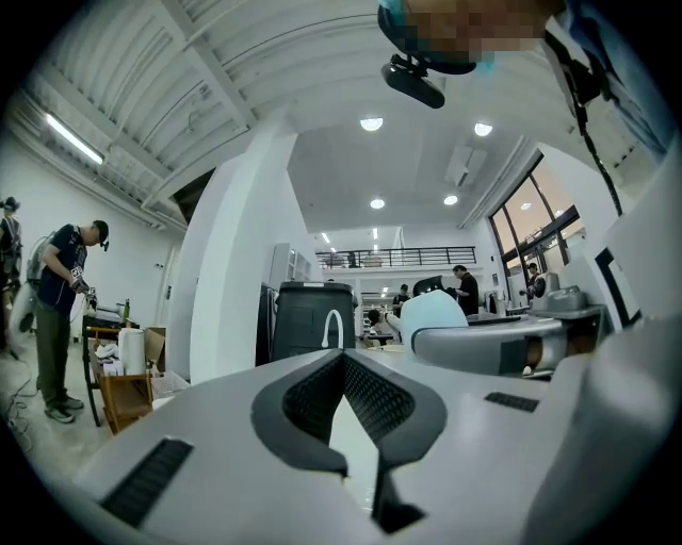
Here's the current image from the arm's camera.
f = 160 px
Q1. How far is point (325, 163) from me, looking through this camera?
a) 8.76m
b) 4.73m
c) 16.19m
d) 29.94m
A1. b

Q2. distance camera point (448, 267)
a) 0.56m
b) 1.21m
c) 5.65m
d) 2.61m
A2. c

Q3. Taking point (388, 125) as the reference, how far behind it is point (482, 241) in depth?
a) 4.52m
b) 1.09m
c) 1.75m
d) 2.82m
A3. c

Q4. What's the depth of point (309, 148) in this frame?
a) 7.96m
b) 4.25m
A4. b

